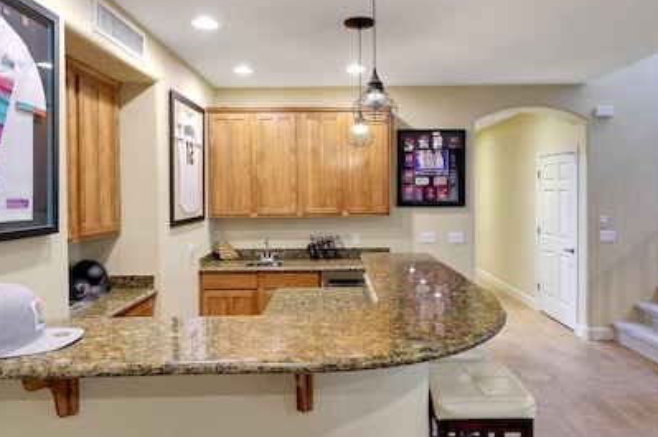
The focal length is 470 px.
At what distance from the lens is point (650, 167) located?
4882mm

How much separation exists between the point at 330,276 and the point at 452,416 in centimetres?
263

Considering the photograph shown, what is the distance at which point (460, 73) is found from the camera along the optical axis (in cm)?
439

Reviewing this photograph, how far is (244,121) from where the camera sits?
470 cm

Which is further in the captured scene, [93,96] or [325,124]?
[325,124]

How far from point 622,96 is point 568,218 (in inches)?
56.4

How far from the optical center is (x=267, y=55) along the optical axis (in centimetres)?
384

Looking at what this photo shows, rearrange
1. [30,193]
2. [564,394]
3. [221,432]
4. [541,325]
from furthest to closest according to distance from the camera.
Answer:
[541,325], [564,394], [30,193], [221,432]

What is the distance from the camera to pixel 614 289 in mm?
4951

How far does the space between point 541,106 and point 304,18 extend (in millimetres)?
3073

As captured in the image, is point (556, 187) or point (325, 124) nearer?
point (325, 124)

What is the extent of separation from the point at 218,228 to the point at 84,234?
2097mm

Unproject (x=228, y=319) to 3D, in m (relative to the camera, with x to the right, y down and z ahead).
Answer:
(-0.39, 0.39, 1.83)

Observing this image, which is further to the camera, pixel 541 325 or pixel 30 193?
pixel 541 325

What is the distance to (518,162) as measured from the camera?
6835 millimetres

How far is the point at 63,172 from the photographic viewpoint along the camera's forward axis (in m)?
2.22

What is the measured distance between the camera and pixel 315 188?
15.5 ft

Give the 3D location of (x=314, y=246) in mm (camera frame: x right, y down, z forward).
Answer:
(-151, 285, 4879)

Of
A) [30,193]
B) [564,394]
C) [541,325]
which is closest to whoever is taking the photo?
[30,193]

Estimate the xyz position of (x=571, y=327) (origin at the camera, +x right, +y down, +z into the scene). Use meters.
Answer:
(2.79, 1.24, 5.37)

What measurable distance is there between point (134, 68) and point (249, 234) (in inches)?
92.3

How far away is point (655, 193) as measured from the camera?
4.89 meters

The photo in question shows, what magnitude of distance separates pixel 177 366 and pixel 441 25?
2.77 m
